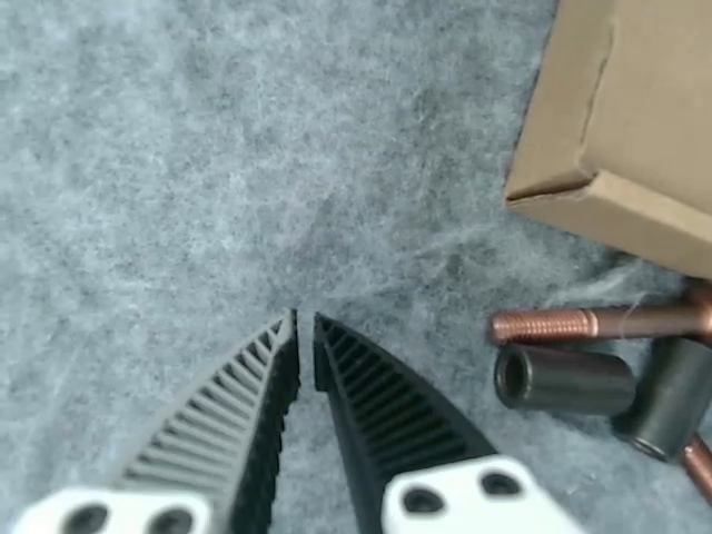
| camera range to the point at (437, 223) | 14.5 centimeters |
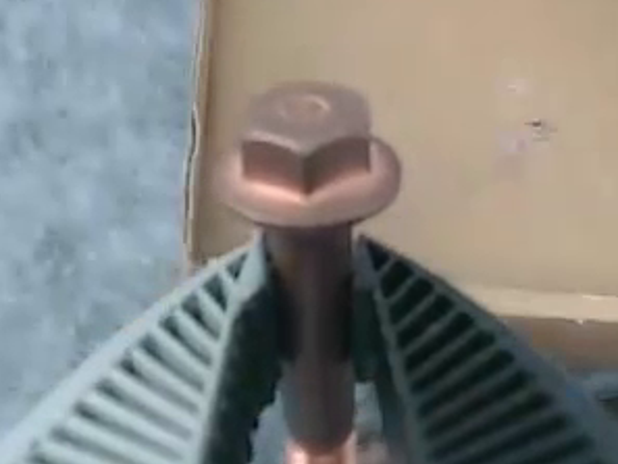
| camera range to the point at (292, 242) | 11.1 centimeters |
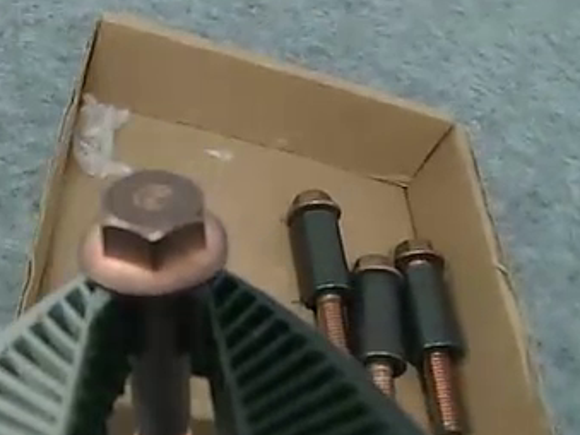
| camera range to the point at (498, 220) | 36.1 centimeters |
